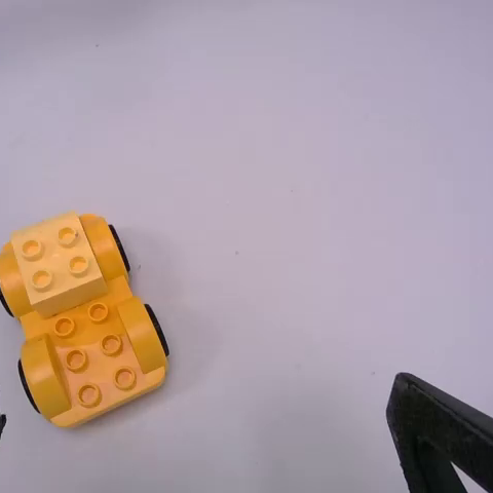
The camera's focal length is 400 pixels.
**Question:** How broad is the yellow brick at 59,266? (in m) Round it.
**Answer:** 0.03

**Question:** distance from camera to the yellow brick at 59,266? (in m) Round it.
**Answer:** 0.17

